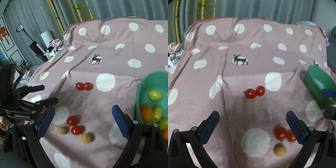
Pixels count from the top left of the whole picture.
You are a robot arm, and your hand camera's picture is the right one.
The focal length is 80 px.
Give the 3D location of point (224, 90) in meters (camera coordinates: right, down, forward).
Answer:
(-0.075, 0.016, 0.205)

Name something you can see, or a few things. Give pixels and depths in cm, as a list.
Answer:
- cloth [240,72]: 27.1 cm

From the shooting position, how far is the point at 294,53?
0.49 metres

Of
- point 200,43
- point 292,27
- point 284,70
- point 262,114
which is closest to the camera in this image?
point 262,114

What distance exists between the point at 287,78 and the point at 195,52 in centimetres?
49.7

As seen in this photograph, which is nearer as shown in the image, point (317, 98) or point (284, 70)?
point (317, 98)

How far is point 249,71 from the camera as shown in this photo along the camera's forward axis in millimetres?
289

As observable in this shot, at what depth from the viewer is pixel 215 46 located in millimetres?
425

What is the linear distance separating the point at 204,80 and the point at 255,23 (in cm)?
48.7

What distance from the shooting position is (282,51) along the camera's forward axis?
0.48 metres

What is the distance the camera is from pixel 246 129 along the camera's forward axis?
0.527 feet

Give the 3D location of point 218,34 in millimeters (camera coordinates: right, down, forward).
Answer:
(-208, -317, 403)

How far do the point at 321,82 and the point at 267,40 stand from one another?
1.414 ft

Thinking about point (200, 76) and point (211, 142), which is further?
point (200, 76)

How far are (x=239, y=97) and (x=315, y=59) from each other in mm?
677

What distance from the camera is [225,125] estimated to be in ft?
0.46

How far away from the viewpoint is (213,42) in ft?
1.38

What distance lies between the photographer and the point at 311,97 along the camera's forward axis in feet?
0.68
